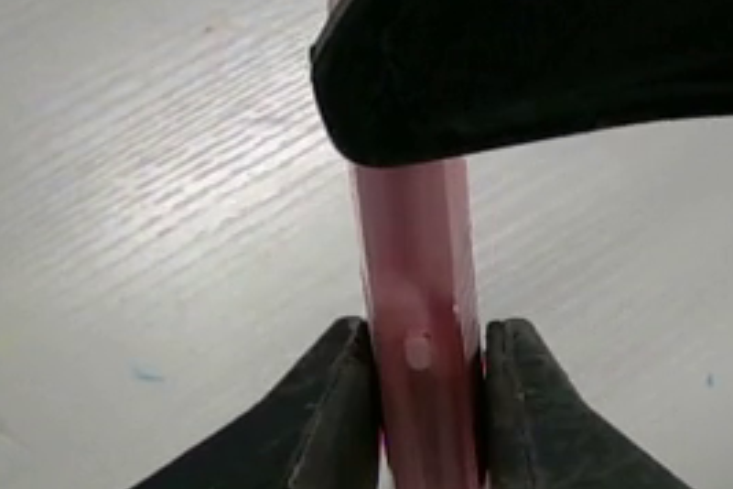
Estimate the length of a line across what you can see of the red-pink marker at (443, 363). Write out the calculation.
Physical size ≈ 1.2 cm
Edges: (378, 369), (479, 360)
Size in pixels = √((479 − 378)² + (369 − 360)²) = 101 px
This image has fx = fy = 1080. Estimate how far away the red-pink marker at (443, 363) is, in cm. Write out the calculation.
Distance from the camera = focal length × physical size / size in pixels = 1080 × 1.2 / 101 = 12.8 cm
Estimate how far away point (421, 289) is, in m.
0.123
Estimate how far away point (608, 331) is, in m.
0.304
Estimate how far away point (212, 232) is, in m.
0.285
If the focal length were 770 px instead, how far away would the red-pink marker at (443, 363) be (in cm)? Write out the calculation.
Distance from the camera = focal length × physical size / size in pixels = 770 × 1.2 / 101 = 9.1 cm
